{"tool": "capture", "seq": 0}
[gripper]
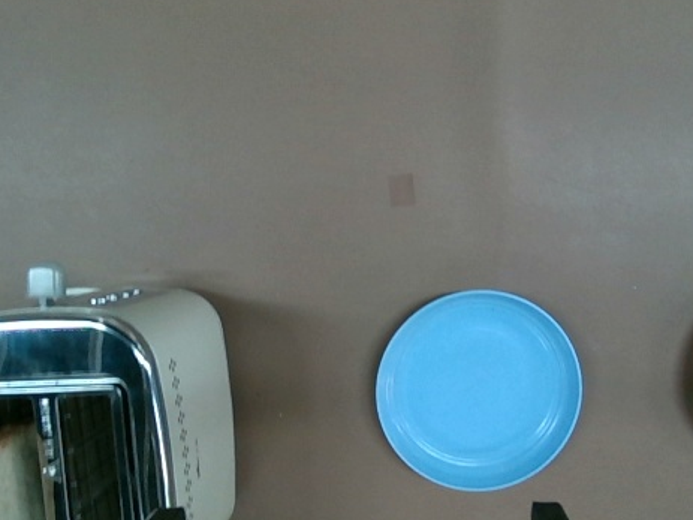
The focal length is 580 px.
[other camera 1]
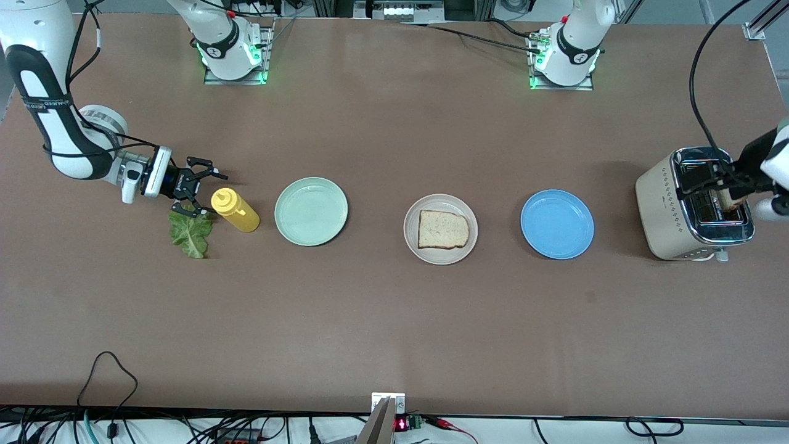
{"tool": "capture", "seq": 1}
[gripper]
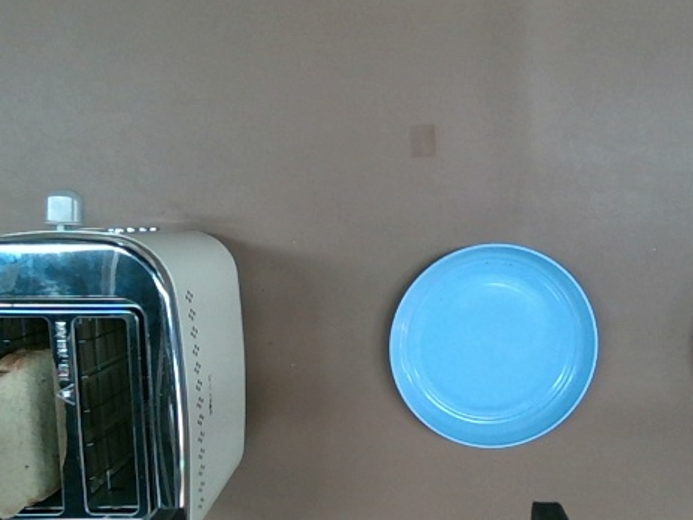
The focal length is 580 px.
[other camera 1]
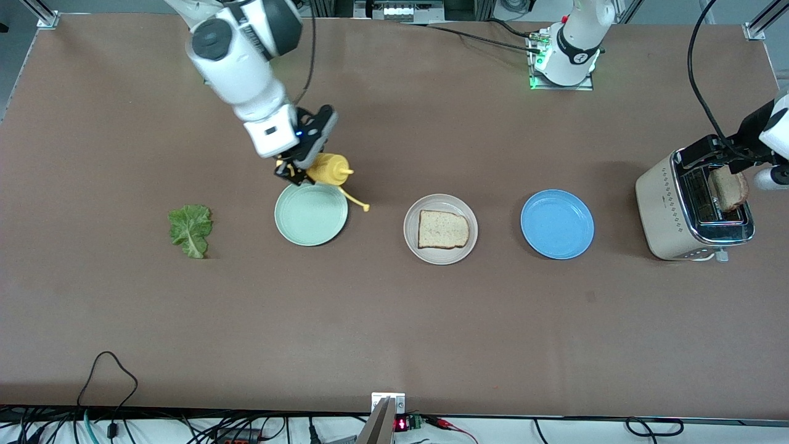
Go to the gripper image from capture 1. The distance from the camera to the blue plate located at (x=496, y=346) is 551 millimetres.
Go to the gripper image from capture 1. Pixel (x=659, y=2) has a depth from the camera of 525 millimetres.
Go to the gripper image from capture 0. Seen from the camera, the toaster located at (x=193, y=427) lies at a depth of 453 millimetres.
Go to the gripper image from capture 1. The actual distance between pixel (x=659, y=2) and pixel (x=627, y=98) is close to 90 millimetres.
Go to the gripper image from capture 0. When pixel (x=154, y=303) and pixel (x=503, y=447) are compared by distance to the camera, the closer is pixel (x=154, y=303).
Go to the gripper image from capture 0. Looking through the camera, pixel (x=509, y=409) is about 552 millimetres away.
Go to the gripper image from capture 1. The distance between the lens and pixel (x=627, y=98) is 533 millimetres.
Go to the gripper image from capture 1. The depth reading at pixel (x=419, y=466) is 572 millimetres.
